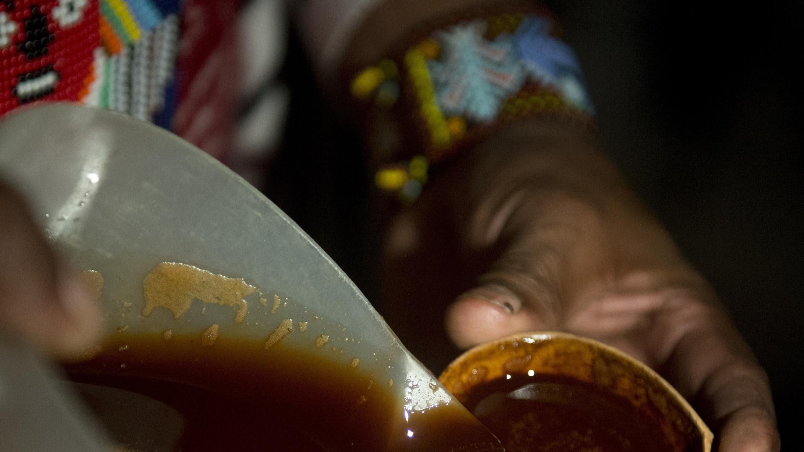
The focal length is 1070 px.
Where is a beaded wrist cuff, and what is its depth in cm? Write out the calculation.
Pixel: (465, 91)
Opposite edges: (369, 135), (569, 46)
Span in pixels = √((569 - 369)² + (135 - 46)²) = 219 px
Actual span ≈ 7.8 cm
Distance from the camera = focal length × actual span / span in pixels = 1070 × 7.8 / 219 = 38.1 cm
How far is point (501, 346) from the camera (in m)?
0.289
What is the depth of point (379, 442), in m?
0.258
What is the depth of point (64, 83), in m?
0.297
